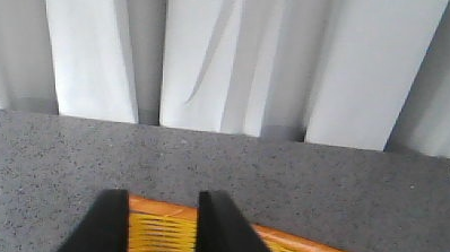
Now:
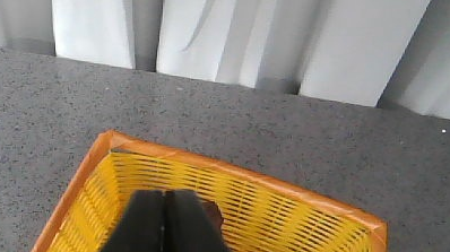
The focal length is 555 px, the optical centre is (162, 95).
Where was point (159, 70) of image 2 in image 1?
[163, 124]
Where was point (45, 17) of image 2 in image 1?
[47, 76]
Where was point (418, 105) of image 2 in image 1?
[427, 147]
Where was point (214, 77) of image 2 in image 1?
[218, 128]
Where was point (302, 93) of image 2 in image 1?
[308, 140]
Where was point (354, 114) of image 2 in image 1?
[362, 159]
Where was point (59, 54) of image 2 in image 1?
[62, 113]
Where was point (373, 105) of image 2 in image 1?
[381, 149]
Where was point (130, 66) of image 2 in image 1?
[133, 120]
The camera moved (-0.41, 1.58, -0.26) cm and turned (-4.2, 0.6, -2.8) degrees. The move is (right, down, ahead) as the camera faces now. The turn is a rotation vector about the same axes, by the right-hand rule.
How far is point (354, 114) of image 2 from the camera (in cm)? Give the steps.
Same point in image 1: (362, 159)
Lens distortion: small
With the camera's turn undone = (362, 159) rotated by (4.2, -0.6, 2.8) degrees = (352, 127)
Shift in y = 127 − 114 = 13 px
Pixels from centre = 127 − 95 = 32 px
Depth = (focal length × move down − pixels from centre × move ahead) / shift = (555 × 1.58 − 32 × (-0.26)) / 13 = (876.9 − (-8.32)) / 13 = 885.22 / 13 = 68.1 cm
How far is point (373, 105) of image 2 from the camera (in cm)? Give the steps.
Same point in image 1: (381, 149)
Lens distortion: small
With the camera's turn undone = (381, 149) rotated by (4.2, -0.6, 2.8) degrees = (371, 118)
Shift in y = 118 − 105 = 13 px
Pixels from centre = 118 − 95 = 23 px
Depth = (focal length × move down − pixels from centre × move ahead) / shift = (555 × 1.58 − 23 × (-0.26)) / 13 = (876.9 − (-5.98)) / 13 = 882.88 / 13 = 67.9 cm
